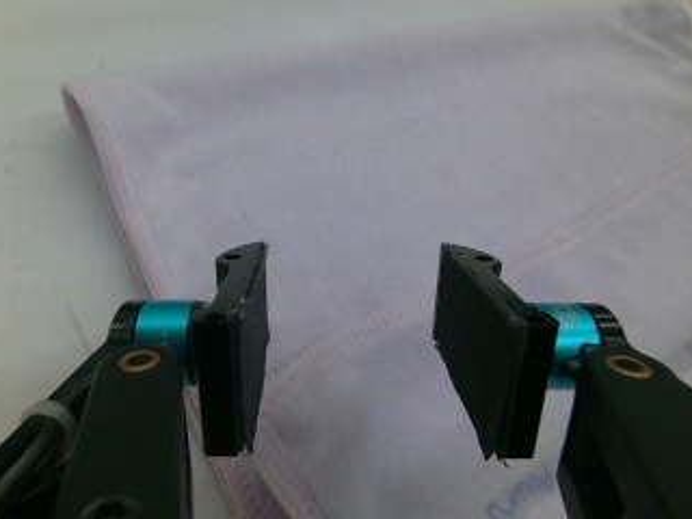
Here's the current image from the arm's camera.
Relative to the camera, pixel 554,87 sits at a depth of 26 centimeters.
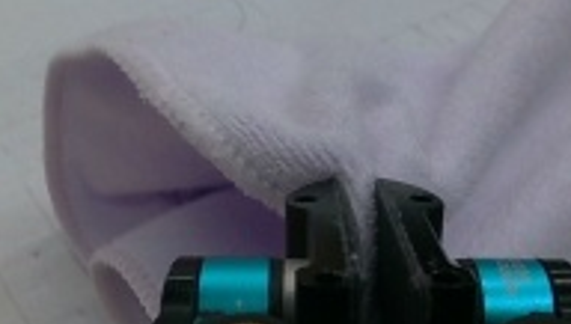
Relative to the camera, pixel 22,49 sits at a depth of 26 centimeters.
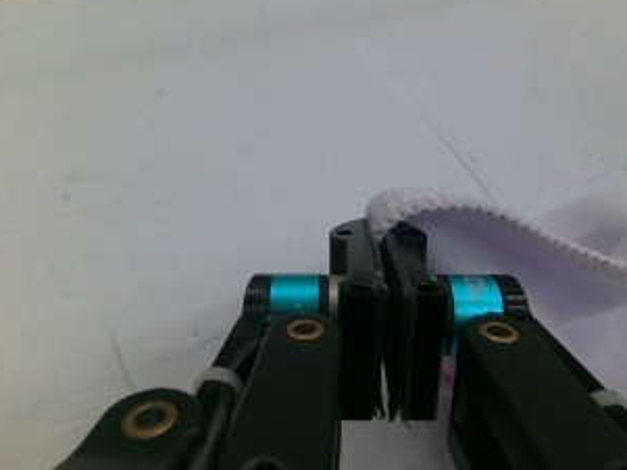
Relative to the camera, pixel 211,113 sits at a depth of 19 centimeters.
